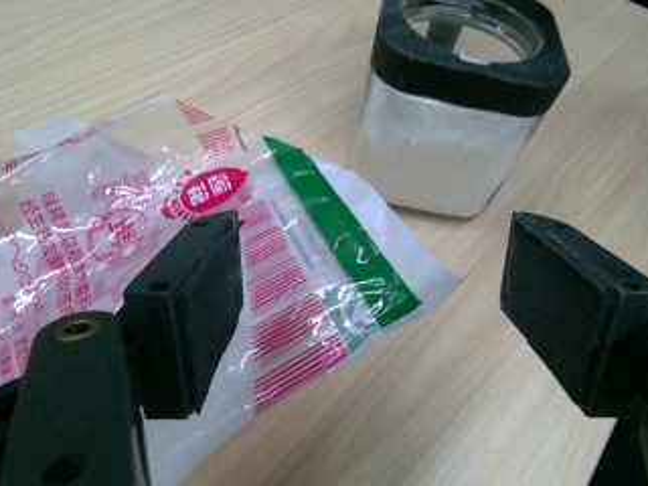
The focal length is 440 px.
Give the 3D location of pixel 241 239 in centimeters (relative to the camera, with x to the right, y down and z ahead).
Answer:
(-2.5, -0.1, 13.5)

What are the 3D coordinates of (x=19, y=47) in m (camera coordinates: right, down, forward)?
(-0.175, -0.112, 0.258)

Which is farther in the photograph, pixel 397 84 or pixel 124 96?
pixel 124 96

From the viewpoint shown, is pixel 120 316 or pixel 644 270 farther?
pixel 644 270

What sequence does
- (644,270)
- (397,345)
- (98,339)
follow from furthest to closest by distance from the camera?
(644,270)
(397,345)
(98,339)

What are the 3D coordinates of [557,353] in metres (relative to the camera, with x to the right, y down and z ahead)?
(0.045, 0.021, 0.082)

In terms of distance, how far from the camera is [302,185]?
0.477 ft

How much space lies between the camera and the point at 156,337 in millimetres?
70

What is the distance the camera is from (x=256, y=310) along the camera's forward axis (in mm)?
121

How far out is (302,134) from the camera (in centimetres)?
24.2

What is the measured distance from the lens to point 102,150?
14.7cm

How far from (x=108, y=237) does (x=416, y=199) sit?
0.13m

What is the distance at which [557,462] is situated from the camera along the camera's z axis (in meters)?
0.15

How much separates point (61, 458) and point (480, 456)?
0.476ft

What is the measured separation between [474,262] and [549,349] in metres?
0.12

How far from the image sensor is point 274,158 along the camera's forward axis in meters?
0.15

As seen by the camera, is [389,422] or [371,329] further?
[389,422]

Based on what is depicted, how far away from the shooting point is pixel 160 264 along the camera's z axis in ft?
0.26

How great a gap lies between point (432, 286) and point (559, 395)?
97 millimetres

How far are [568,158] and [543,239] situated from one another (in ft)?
0.67

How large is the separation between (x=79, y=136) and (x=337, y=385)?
12.3 centimetres

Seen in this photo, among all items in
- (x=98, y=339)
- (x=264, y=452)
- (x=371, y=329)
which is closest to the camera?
(x=98, y=339)

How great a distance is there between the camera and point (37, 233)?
14.0 cm
